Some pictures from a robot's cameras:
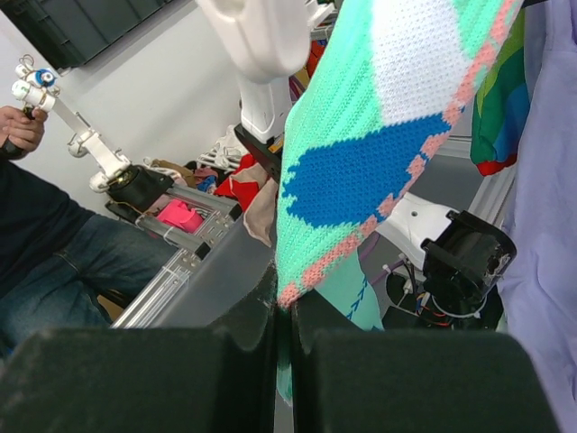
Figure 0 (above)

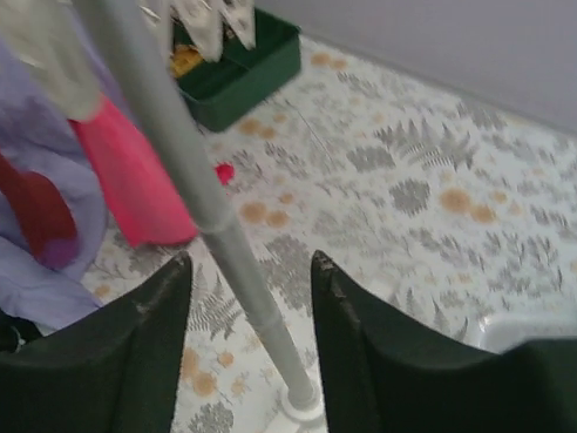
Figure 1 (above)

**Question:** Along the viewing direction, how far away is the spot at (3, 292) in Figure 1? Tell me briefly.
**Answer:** The spot at (3, 292) in Figure 1 sits 60.3cm from the camera.

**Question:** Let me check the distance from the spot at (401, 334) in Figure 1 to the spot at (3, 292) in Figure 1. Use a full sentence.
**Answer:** As the crow flies, the spot at (401, 334) in Figure 1 to the spot at (3, 292) in Figure 1 is 66.6cm.

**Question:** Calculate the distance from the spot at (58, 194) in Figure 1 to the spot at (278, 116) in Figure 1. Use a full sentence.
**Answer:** Measured point to point, the spot at (58, 194) in Figure 1 and the spot at (278, 116) in Figure 1 are 38.3cm apart.

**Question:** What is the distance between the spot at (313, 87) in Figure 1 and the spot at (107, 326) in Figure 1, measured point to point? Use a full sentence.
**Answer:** As the crow flies, the spot at (313, 87) in Figure 1 to the spot at (107, 326) in Figure 1 is 79.4cm.

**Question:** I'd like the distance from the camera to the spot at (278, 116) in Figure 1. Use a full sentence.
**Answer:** The estimated depth of the spot at (278, 116) in Figure 1 from the camera is 80.7cm.

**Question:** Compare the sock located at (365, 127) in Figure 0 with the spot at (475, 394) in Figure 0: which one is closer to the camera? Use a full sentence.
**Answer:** For the sock located at (365, 127) in Figure 0 versus the spot at (475, 394) in Figure 0, closer to the camera is the spot at (475, 394) in Figure 0.

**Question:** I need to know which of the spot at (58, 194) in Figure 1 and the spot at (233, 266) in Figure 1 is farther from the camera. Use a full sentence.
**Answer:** Of the spot at (58, 194) in Figure 1 and the spot at (233, 266) in Figure 1, the camera is farther from the spot at (58, 194) in Figure 1.

